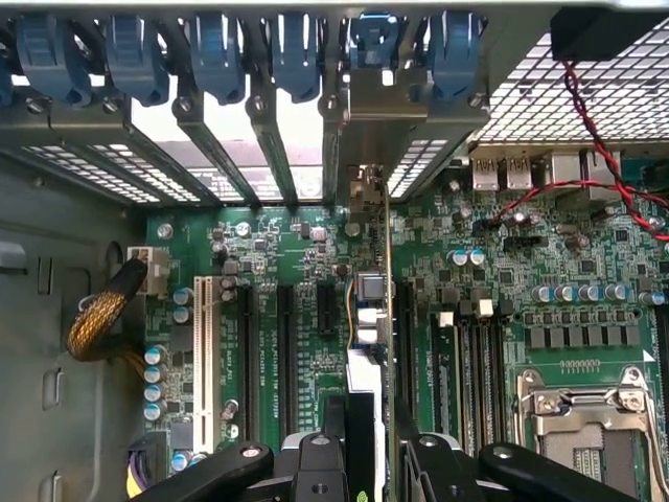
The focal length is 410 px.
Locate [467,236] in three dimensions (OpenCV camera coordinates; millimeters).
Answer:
(73, -10, 225)

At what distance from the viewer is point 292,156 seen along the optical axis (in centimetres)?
15.3

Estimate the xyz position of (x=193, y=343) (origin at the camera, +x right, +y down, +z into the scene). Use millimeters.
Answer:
(-71, 44, 208)

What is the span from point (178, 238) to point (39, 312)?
82mm

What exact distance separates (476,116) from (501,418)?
0.547 feet

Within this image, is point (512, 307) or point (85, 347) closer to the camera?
point (85, 347)

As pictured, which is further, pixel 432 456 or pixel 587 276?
pixel 587 276

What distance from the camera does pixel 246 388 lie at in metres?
0.214

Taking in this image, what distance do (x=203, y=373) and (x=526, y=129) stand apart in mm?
190

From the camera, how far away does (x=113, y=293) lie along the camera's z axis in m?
0.153

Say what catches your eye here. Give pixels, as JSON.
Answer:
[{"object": "graphics card", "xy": [371, 313]}]

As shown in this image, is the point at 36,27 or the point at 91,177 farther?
the point at 91,177

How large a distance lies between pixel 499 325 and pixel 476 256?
3.9 centimetres

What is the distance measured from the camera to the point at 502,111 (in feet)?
0.517

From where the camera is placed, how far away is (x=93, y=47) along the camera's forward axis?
106 mm

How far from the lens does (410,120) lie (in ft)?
0.382

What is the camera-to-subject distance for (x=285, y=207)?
22.4cm

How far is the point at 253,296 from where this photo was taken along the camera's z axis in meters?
0.216
